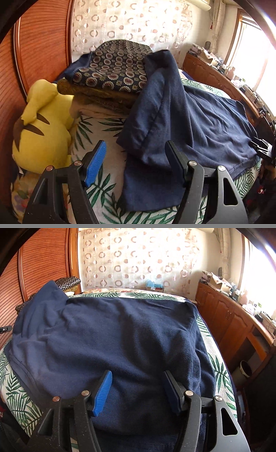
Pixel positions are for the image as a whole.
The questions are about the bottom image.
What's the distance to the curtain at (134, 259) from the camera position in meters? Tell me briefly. I'd say 1.419 m.
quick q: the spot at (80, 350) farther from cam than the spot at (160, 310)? No
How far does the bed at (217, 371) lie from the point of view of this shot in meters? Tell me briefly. It's 0.131 m away.
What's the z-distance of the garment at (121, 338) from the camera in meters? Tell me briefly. Roughly 0.164 m from the viewpoint.
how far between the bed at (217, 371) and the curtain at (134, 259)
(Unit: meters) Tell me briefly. roughly 2.016 m
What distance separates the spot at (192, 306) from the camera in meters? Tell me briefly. Roughly 0.212 m from the viewpoint.
